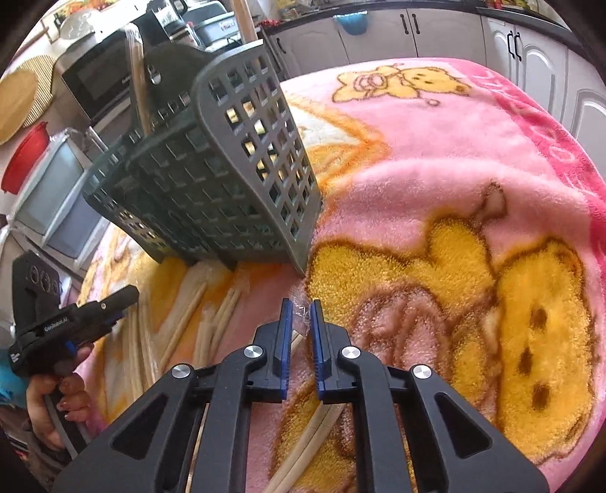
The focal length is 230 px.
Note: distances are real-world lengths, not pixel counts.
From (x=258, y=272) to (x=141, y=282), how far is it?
0.158m

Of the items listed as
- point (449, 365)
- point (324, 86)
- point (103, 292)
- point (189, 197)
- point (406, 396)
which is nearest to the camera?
point (406, 396)

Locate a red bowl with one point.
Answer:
(27, 151)

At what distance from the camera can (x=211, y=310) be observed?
153 millimetres

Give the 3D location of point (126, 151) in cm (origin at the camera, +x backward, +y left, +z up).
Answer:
(-16.3, 16.9, 9.5)

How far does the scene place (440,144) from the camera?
160mm

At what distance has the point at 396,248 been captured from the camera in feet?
0.426

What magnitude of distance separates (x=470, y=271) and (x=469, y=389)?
6.4cm

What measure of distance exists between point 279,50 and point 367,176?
1494 mm

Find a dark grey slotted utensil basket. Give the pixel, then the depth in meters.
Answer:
[212, 189], 0.098 meters

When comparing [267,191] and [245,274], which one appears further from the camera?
[245,274]

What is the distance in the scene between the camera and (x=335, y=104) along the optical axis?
0.860ft

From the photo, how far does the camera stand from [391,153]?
17.4 centimetres

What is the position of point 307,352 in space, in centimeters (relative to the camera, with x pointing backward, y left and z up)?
(-11.7, -0.4, -5.5)

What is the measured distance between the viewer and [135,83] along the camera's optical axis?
10.1 centimetres

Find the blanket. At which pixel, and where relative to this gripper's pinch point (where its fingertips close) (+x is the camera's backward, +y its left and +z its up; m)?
[454,189], offset (0.004, -0.100, 0.076)

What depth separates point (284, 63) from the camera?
3.734ft

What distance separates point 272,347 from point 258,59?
5.22 inches

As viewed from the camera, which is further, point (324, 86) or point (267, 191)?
point (324, 86)

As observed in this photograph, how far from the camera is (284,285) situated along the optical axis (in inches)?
5.68
